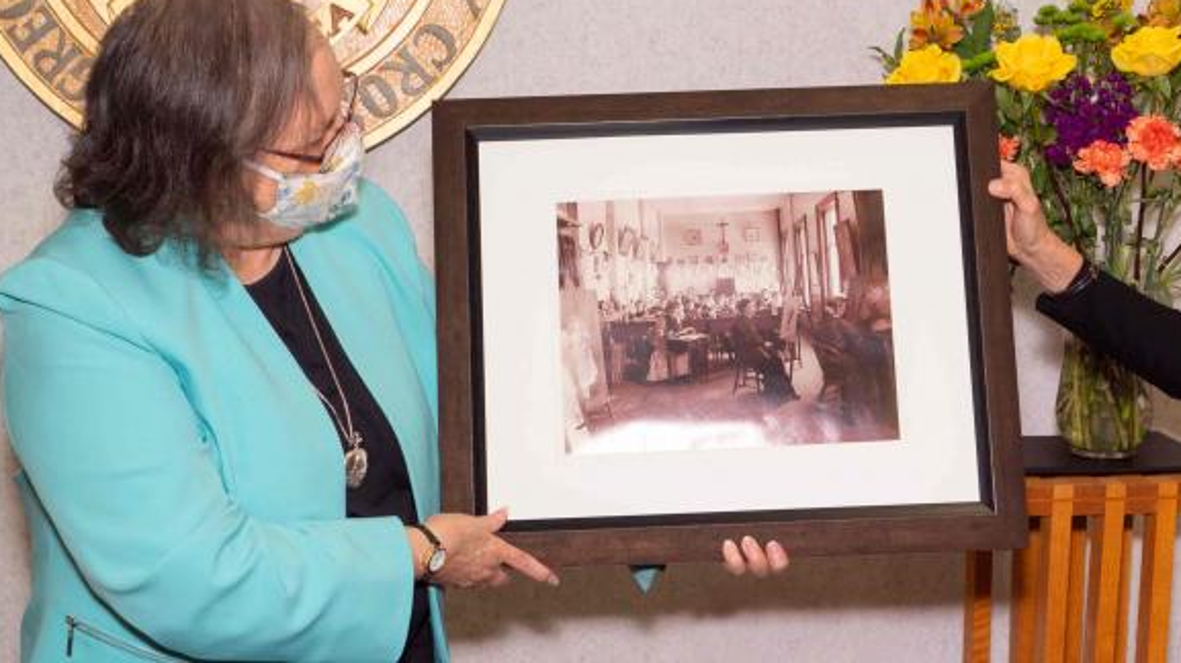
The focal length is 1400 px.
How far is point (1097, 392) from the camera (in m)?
2.311
